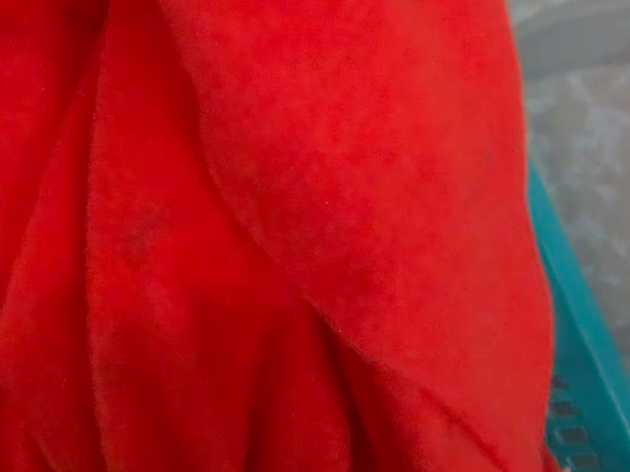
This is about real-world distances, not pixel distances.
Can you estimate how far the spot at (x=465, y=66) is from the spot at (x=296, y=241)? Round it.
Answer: 3 centimeters
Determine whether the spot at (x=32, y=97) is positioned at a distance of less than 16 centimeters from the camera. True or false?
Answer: true
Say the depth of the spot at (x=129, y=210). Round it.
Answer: 7 centimeters
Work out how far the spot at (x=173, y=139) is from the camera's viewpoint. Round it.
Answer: 8 centimeters
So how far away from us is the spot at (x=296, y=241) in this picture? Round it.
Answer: 7 centimeters
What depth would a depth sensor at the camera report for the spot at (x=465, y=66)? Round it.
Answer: 8 centimeters
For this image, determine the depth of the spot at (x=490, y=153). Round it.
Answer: 8 centimeters
